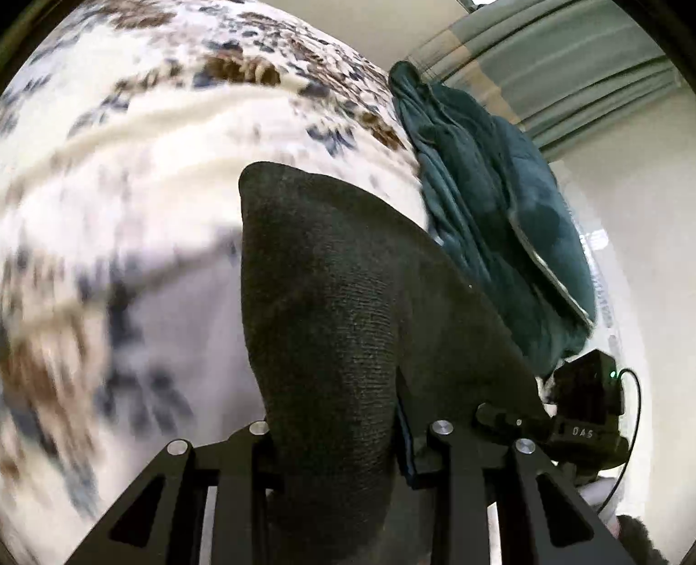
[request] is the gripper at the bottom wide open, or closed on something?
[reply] closed on some fabric
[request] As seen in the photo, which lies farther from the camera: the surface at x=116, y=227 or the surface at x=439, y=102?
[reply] surface at x=439, y=102
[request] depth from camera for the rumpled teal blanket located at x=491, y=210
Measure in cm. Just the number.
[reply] 47.2
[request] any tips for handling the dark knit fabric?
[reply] grip it gently, don't snag it
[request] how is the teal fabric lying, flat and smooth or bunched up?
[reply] it's bunched up and wrinkled.
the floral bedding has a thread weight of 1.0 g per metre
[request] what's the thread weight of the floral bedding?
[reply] 1.0 g per metre
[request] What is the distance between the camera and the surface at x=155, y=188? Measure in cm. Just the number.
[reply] 18.4
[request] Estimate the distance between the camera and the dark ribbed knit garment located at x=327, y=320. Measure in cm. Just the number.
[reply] 8.4
